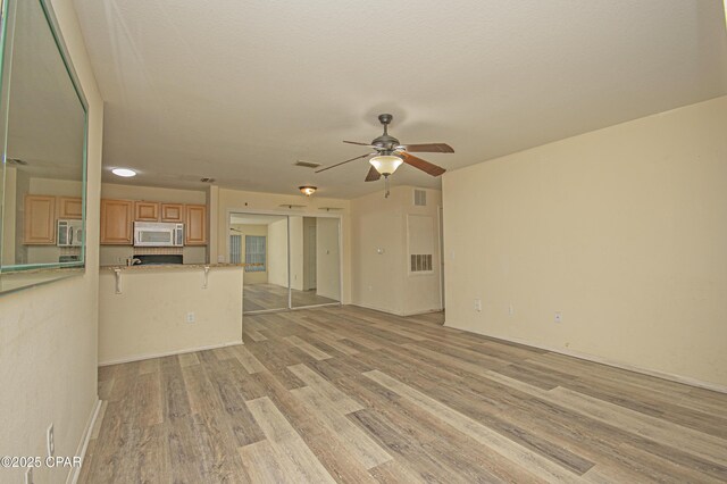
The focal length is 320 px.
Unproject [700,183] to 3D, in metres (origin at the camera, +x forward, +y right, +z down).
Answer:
(2.81, 2.94, -0.51)

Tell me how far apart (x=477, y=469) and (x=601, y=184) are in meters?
3.13

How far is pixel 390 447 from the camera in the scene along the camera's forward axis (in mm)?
1977

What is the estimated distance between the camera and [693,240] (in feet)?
9.35

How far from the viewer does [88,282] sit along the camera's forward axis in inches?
83.4

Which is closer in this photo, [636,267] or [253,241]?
[636,267]

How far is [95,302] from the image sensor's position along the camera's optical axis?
242cm

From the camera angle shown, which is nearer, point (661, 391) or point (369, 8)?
point (369, 8)

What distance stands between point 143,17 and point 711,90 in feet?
13.3

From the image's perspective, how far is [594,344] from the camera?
346cm

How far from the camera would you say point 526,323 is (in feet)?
13.5

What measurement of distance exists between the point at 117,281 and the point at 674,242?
5.67 meters

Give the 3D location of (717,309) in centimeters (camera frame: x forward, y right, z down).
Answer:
(273, 301, 57)

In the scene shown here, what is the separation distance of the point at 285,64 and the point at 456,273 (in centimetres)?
390

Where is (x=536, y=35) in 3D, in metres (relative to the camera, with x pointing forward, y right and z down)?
(1.90, 1.02, -1.22)

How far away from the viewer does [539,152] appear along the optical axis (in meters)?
3.96

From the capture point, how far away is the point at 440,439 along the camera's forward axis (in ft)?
6.75

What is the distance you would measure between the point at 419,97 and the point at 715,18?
1706mm

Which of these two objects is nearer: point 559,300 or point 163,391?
point 163,391

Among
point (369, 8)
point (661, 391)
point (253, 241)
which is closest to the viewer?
point (369, 8)

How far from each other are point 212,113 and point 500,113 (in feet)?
8.58

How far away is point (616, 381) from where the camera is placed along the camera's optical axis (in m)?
2.93

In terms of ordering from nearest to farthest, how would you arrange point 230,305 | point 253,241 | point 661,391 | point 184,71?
point 184,71 < point 661,391 < point 230,305 < point 253,241
